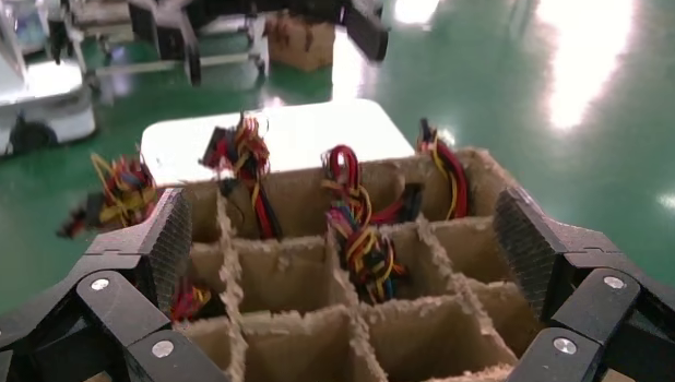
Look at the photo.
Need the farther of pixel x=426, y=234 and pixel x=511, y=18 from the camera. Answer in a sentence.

Pixel x=511, y=18 is deeper.

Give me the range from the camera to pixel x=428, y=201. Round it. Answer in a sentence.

It's 54 cm away.

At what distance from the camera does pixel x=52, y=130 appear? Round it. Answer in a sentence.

It's roughly 228 cm from the lens.

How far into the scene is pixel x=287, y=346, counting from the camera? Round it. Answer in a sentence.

The camera is 36 cm from pixel x=287, y=346.

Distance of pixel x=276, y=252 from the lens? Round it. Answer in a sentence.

It's roughly 44 cm from the lens.

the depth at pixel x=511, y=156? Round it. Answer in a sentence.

The camera is 244 cm from pixel x=511, y=156.

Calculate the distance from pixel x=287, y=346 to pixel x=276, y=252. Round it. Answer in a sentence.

That's roughly 10 cm.

